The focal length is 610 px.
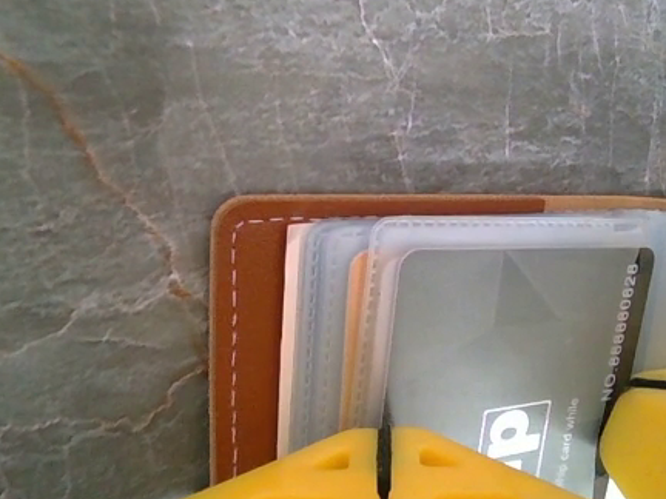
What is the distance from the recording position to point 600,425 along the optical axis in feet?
0.377

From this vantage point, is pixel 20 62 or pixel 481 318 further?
pixel 481 318

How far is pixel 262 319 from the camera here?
0.292 feet

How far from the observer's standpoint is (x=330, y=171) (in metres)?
0.091

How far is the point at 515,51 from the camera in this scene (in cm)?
9.8

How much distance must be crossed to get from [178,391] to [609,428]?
0.079 m

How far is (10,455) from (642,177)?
11.9 centimetres

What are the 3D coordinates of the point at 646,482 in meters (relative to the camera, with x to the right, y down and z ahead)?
(0.054, 0.041, 0.102)

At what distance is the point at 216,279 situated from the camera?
86mm

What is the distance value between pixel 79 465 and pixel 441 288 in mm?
58

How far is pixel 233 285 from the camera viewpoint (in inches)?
3.41

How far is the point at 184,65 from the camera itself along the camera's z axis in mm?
79

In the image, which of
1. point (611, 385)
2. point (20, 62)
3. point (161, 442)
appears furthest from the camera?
point (611, 385)

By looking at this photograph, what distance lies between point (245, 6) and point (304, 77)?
12 millimetres

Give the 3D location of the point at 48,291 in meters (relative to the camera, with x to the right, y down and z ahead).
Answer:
(-0.036, 0.005, 0.080)

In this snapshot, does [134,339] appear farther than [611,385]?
No

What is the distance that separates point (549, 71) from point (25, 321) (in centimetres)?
8.9

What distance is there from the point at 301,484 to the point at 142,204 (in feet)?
0.135

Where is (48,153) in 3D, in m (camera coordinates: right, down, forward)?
(-0.034, -0.012, 0.076)

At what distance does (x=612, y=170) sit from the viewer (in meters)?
0.114

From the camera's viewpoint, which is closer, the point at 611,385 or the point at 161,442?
the point at 161,442

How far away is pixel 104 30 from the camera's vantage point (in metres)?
0.074

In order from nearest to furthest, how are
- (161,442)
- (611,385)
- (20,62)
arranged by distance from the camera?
(20,62) → (161,442) → (611,385)
